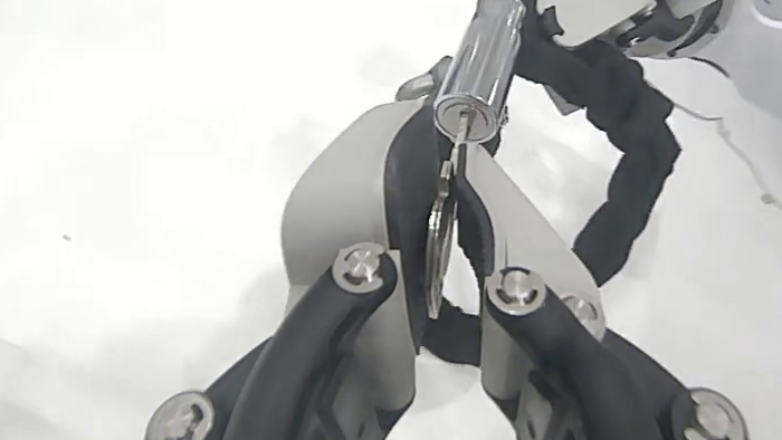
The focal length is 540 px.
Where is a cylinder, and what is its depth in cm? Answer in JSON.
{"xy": [474, 92], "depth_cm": 13.8}
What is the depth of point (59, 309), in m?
0.272
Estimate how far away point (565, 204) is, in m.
0.480
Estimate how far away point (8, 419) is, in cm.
23.4
